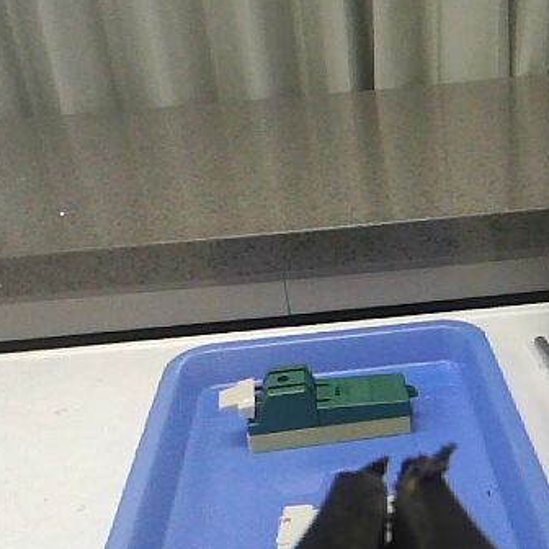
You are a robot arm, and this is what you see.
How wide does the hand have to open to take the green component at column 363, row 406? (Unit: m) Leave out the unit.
0.048
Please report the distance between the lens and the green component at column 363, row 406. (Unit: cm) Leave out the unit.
57.4
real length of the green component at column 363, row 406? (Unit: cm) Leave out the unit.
11.7
